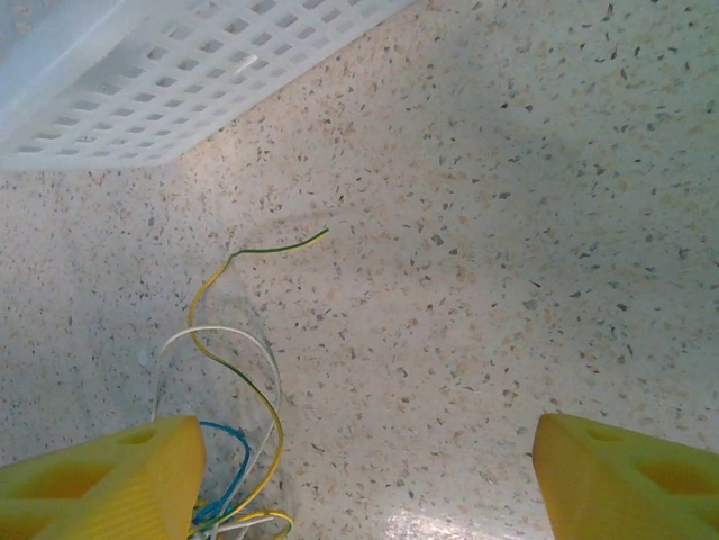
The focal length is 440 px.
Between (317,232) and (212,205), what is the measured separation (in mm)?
61

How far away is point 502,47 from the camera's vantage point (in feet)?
0.514

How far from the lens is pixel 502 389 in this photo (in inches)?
6.00

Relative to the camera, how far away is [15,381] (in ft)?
0.907

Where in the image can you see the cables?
(230, 350)

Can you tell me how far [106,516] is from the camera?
0.062 m

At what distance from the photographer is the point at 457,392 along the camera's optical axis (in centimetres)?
15.9

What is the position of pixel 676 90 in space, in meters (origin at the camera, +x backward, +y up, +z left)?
(-0.134, 0.057, -0.097)

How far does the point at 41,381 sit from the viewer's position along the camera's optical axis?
0.265 metres

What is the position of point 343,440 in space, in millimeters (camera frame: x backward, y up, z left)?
(-178, -67, 7)

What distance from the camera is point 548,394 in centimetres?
14.6

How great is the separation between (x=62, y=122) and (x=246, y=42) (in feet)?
0.208

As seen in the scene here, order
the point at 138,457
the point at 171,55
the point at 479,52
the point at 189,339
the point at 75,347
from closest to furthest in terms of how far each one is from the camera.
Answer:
the point at 138,457 < the point at 171,55 < the point at 479,52 < the point at 189,339 < the point at 75,347

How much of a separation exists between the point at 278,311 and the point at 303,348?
0.067 feet

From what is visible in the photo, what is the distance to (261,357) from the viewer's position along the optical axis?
0.196 meters

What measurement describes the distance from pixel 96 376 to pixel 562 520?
247 millimetres

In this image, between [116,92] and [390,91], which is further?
[390,91]

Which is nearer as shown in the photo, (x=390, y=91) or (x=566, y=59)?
(x=566, y=59)
